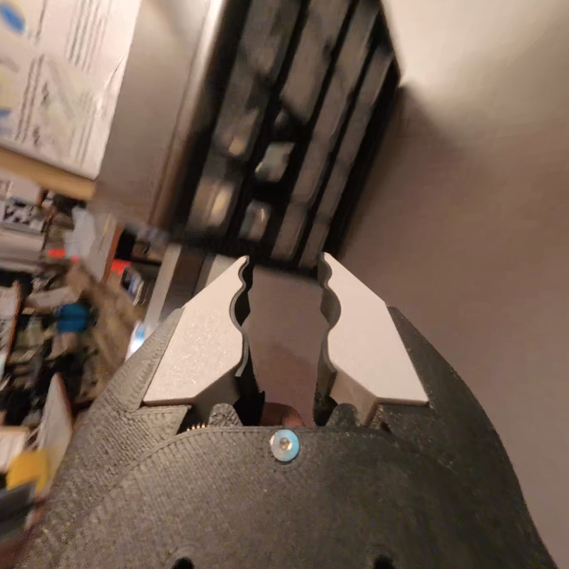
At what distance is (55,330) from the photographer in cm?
412.5

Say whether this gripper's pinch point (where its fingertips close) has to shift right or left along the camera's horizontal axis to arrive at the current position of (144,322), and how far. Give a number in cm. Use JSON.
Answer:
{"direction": "left", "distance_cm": 35.0}

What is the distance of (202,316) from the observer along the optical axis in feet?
0.295

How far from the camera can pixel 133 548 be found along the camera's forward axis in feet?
0.126

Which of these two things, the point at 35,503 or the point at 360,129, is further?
the point at 35,503

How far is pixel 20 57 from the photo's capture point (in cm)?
32.1

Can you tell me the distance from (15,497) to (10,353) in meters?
2.744

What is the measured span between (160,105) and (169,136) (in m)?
0.032

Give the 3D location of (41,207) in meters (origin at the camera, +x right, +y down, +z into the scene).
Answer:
(-2.038, -0.650, 2.001)

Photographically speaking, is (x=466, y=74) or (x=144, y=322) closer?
(x=466, y=74)

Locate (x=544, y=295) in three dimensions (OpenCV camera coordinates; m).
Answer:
(0.207, 0.009, 0.190)

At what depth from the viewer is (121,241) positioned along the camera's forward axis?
4.959ft

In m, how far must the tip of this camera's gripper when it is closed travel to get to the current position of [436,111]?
0.253

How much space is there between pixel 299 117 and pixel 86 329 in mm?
4578

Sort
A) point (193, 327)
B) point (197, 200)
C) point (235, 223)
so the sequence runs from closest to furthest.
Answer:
point (193, 327)
point (197, 200)
point (235, 223)

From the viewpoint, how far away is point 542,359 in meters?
0.186

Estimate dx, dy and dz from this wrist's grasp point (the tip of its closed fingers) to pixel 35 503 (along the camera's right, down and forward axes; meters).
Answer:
(-1.311, 1.171, 1.104)

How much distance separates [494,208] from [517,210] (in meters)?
0.016

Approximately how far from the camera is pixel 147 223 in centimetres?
14.3

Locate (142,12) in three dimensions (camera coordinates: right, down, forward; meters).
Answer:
(-0.120, -0.229, 0.201)

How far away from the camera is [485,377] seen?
205mm

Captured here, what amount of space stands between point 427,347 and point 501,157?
24.6 cm

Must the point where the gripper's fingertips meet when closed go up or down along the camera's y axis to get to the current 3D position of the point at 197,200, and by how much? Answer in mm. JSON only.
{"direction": "up", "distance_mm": 36}

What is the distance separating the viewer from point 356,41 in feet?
0.686

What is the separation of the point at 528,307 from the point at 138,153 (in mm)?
320

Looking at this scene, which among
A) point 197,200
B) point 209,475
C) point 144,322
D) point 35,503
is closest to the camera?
point 209,475

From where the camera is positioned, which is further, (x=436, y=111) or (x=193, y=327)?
(x=436, y=111)
